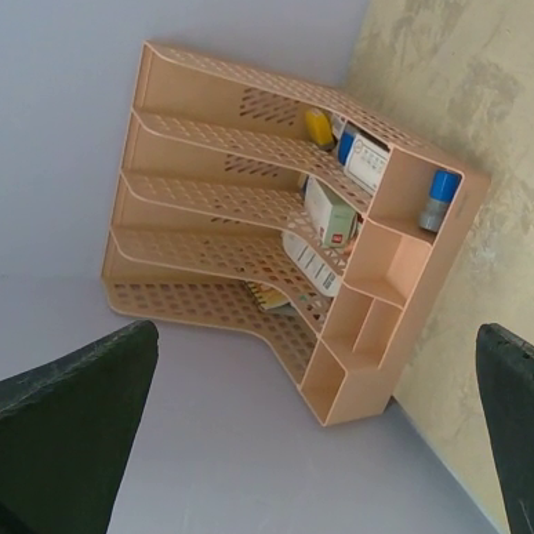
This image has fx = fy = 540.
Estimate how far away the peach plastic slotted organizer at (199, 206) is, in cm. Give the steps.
Real size ≈ 41.9 cm
Opposite edges: (122, 158), (431, 304)
Apparent size = √((431 − 122)² + (304 − 158)²) = 342 px
Depth = focal length × real size / apparent size = 540 × 41.9 / 342 = 66.2 cm
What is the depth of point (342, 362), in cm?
60.5
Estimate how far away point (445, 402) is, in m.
0.60
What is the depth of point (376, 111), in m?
0.71
